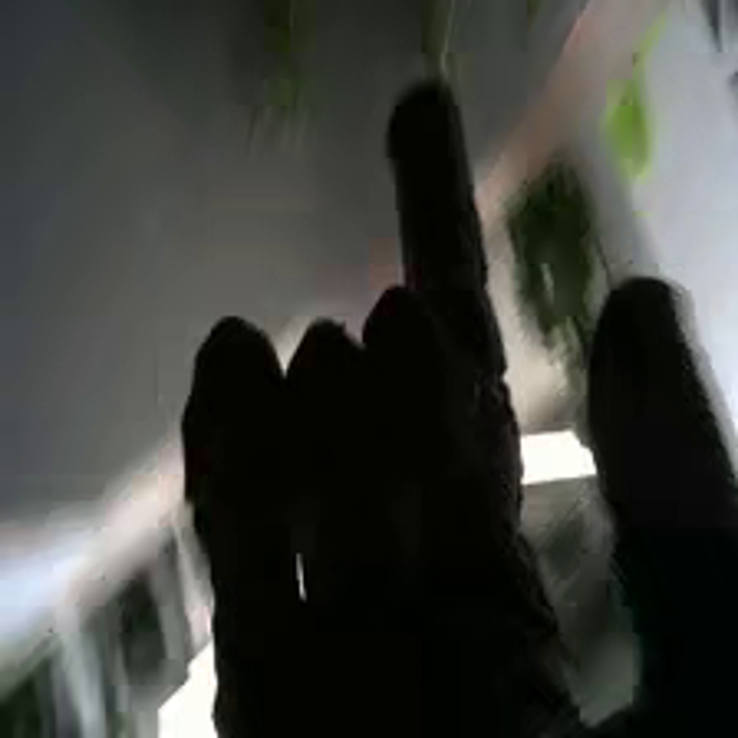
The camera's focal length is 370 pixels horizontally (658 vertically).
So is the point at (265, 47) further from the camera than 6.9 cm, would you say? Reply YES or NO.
YES.

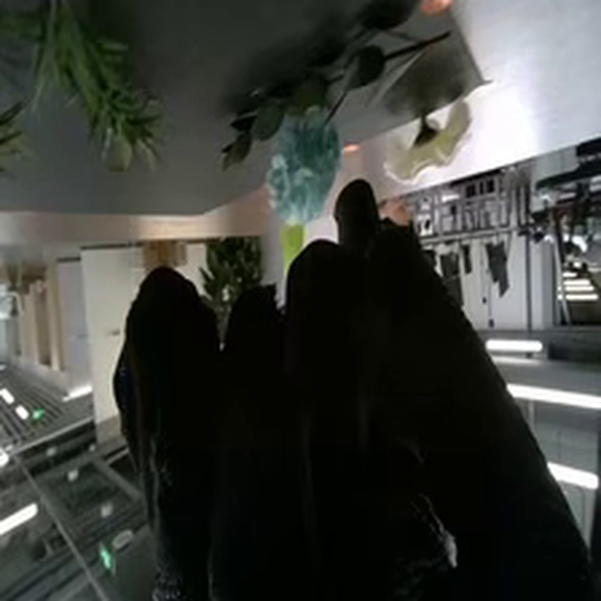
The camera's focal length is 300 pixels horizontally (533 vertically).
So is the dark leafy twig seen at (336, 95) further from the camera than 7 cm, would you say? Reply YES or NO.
YES.

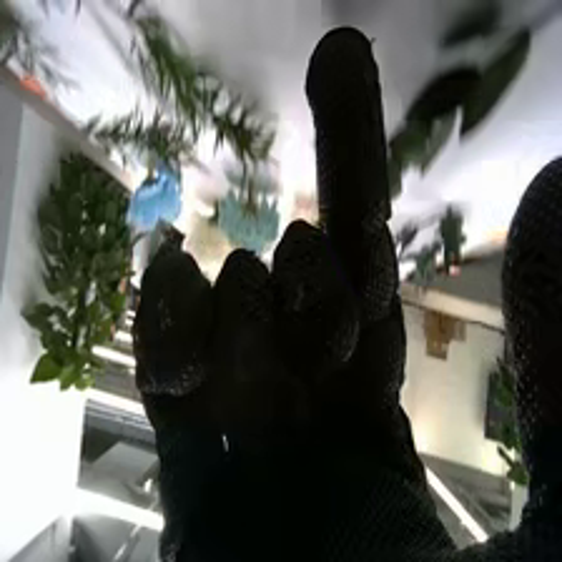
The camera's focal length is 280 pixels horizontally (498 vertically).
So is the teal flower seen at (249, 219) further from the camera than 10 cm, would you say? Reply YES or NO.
YES.

